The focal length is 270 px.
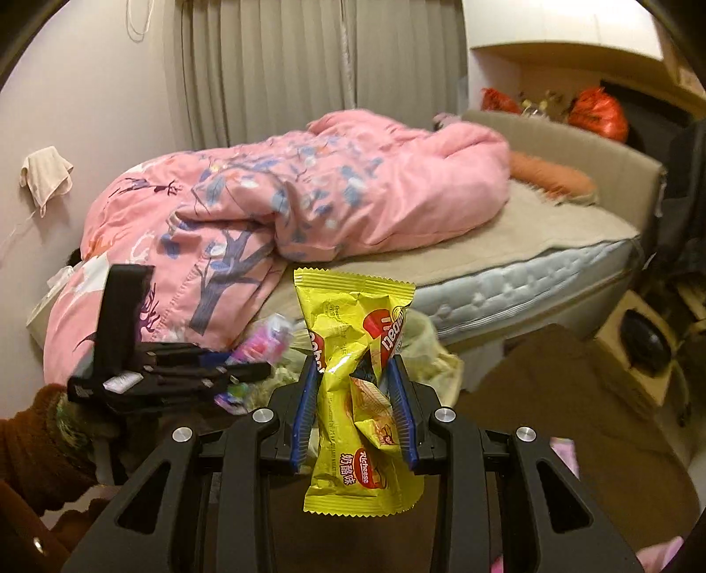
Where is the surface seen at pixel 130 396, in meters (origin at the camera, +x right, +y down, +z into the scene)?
(-0.138, 0.062, 0.119)

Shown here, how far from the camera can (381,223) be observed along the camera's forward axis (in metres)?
0.441

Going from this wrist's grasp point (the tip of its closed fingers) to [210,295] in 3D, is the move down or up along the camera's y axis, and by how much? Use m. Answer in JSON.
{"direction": "up", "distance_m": 0.037}

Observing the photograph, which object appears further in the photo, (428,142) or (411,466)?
(428,142)

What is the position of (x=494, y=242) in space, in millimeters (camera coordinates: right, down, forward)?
(298, -113, 512)

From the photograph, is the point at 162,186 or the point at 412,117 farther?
the point at 412,117

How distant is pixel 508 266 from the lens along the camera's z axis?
460 mm

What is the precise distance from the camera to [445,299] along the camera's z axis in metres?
0.431

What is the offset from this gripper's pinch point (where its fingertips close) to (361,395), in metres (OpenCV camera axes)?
(0.002, 0.004, -0.022)

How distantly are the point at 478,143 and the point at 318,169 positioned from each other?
77.4 centimetres

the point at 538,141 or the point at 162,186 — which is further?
the point at 538,141

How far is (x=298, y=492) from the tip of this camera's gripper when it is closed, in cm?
16.0

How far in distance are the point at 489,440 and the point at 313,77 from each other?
98.42 inches

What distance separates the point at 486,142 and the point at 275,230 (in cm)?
93.5

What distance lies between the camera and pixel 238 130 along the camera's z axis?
1.840m

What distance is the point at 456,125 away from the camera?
0.856 meters

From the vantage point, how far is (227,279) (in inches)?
12.66

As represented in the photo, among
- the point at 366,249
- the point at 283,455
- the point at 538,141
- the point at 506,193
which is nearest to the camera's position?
the point at 283,455

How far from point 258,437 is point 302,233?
0.370 meters

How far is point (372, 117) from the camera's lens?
923mm

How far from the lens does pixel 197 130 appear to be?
174.0cm

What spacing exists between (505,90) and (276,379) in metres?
2.401

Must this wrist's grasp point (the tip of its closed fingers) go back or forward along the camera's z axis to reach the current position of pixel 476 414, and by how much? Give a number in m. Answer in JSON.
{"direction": "forward", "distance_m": 0.111}

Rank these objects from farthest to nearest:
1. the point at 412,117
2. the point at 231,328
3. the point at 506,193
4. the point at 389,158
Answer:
1. the point at 412,117
2. the point at 506,193
3. the point at 389,158
4. the point at 231,328

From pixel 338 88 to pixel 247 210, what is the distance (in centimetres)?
218.0

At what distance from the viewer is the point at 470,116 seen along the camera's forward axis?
1513mm

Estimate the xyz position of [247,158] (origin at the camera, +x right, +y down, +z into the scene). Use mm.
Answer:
(-179, -233, 397)
